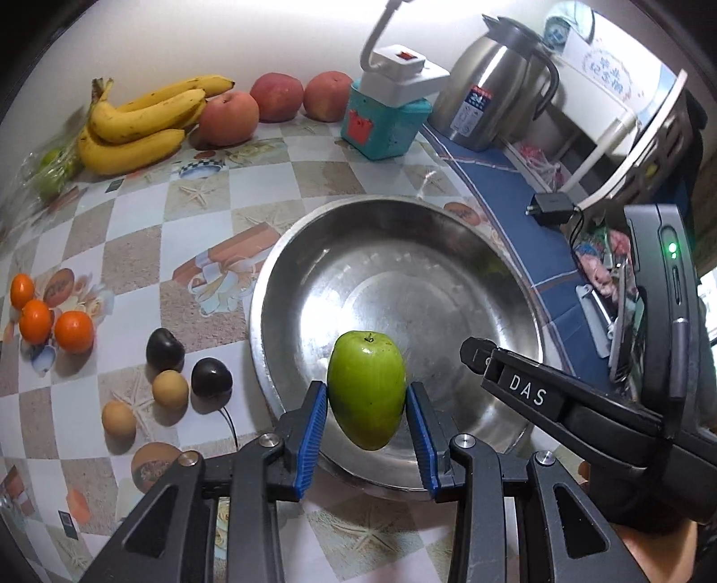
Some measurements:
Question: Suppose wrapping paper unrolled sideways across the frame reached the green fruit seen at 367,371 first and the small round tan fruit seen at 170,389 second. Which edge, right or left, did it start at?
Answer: Right

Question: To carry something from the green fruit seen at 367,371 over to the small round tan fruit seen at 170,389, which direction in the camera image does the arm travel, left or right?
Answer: Left

